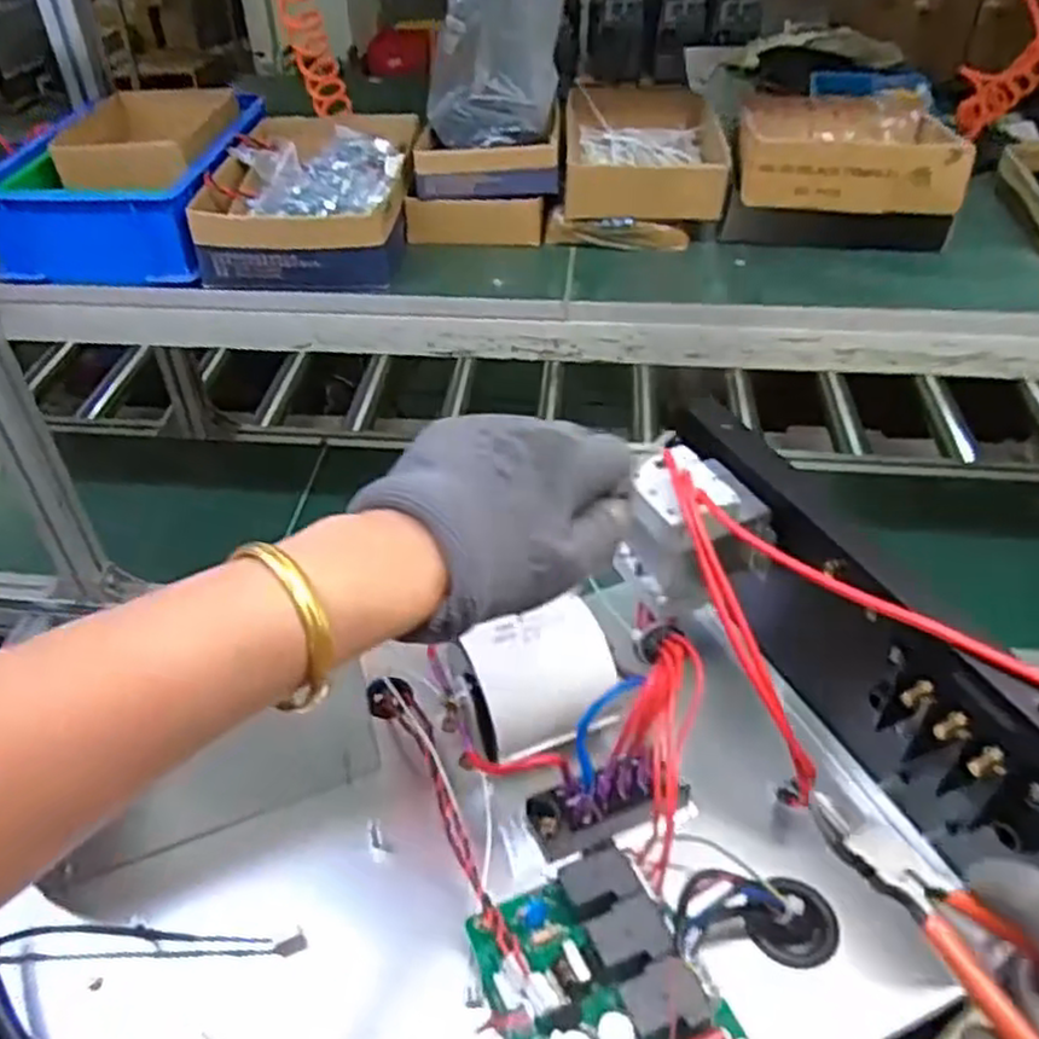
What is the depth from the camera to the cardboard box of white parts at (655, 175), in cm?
82.3
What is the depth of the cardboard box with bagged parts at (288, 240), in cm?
83.8
